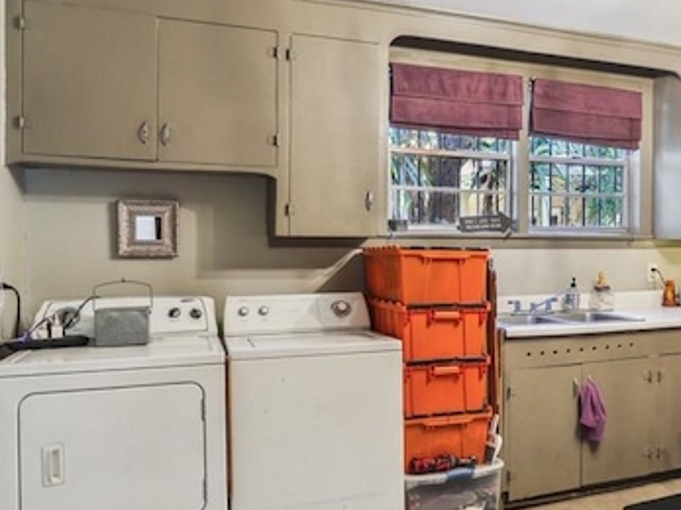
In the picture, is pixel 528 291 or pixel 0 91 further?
pixel 528 291

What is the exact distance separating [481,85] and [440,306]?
1.40 meters

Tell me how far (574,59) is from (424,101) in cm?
94

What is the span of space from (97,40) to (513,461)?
2.57 meters

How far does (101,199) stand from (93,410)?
1125 millimetres

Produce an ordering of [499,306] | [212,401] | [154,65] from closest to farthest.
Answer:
[212,401]
[154,65]
[499,306]

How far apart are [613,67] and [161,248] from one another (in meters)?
2.72

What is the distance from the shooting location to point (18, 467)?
2.34 m

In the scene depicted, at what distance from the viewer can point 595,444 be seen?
3.12 m

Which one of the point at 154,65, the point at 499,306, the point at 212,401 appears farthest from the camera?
the point at 499,306

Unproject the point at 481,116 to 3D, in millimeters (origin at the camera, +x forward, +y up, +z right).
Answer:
(3546, 759, 782)

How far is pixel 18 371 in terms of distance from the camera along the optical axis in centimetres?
235

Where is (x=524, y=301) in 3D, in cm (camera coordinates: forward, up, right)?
(361, -26, 105)

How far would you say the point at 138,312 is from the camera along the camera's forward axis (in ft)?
9.31

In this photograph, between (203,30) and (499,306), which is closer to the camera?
(203,30)

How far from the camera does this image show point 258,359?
8.38ft

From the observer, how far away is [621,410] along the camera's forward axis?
125 inches

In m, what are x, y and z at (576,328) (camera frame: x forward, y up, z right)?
(3.06, -0.36, 1.15)

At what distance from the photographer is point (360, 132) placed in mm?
3152

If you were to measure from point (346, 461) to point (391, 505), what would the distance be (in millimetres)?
277

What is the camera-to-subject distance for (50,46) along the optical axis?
2831mm

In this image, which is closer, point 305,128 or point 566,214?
point 305,128

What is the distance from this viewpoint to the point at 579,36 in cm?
348
